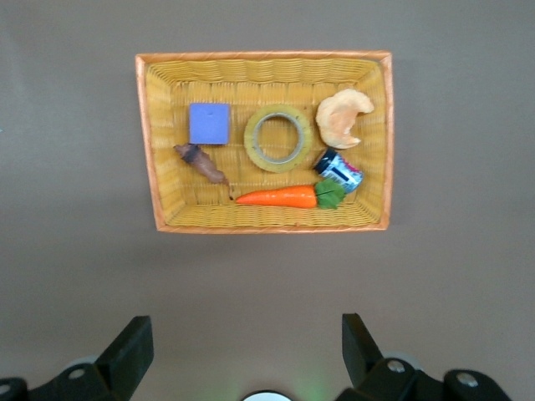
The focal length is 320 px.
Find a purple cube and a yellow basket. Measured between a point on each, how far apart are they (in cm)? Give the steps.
Purple cube: pixel (209, 117), depth: about 50.6 cm
Yellow basket: pixel (249, 79), depth: about 53.5 cm
Difference across the image: about 9.3 cm
Depth difference = 53.5 - 50.6 = 2.9 cm
Distance = sqrt(difference across the image^2 + depth difference^2) = sqrt(9.3^2 + 2.9^2) = 9.7 cm
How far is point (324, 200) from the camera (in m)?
0.551
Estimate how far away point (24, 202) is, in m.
0.594
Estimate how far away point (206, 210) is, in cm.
57.7
